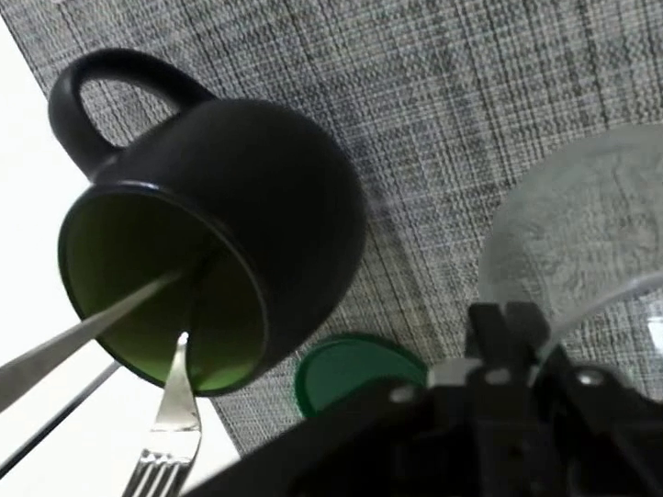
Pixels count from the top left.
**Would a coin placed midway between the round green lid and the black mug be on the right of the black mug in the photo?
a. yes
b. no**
a

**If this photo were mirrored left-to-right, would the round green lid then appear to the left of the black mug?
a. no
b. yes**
b

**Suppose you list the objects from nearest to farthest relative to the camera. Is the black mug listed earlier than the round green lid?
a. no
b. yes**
b

